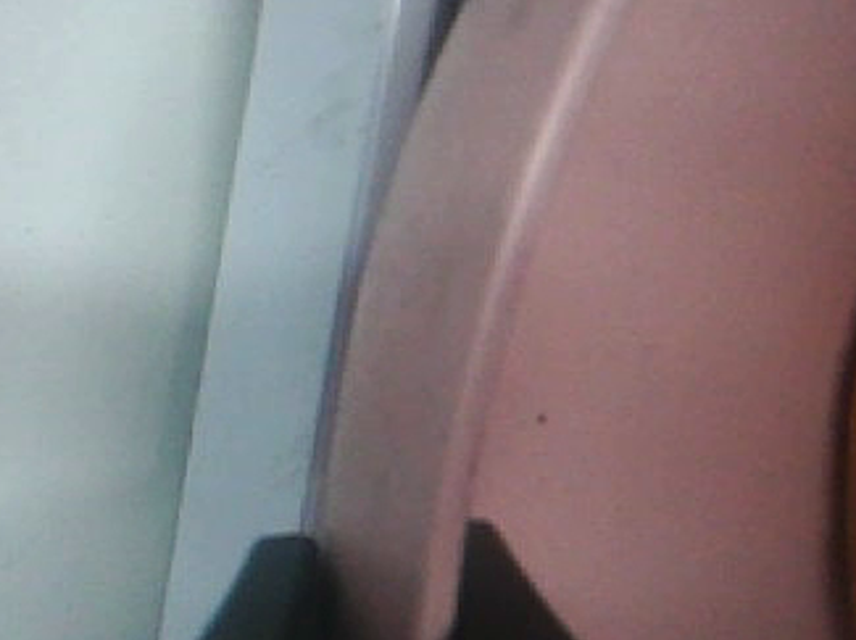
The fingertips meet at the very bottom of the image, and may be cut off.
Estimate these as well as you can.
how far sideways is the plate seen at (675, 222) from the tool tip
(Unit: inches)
1.4 in to the right
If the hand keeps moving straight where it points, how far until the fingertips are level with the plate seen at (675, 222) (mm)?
About 32 mm
